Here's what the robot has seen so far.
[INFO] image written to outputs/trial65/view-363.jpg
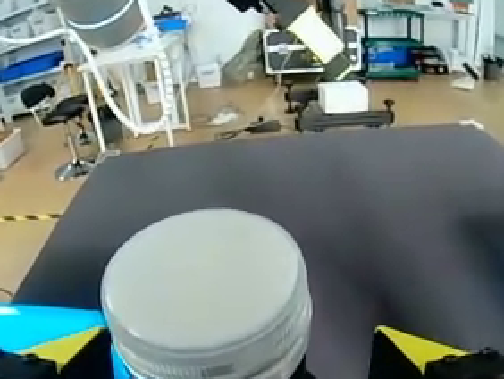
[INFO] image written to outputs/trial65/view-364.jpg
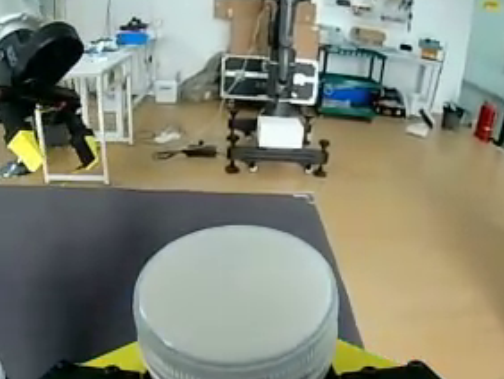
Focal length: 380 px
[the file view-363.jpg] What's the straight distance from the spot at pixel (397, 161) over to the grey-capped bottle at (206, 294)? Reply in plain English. Roughly 0.50 metres in a straight line.
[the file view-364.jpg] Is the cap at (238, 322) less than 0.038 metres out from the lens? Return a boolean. false
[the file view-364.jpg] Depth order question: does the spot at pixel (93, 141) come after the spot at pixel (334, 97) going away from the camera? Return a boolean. false
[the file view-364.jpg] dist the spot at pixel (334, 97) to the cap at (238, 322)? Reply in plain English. About 4.00 metres, straight-line.
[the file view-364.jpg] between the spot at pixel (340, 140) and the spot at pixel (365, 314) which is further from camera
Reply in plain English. The spot at pixel (340, 140), I'd say.
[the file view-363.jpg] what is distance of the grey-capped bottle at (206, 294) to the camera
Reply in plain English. The camera is 0.06 metres from the grey-capped bottle at (206, 294).
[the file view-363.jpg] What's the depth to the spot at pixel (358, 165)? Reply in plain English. About 0.51 metres.
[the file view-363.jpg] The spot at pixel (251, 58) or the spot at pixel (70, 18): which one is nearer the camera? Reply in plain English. It looks like the spot at pixel (70, 18) is nearer.
